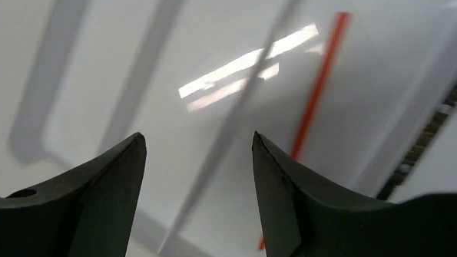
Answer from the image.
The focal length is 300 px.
**Question:** In this image, is the thin orange stick seen at column 319, row 82 less than 7.8 centimetres from the tips of the fingers?
**Answer:** no

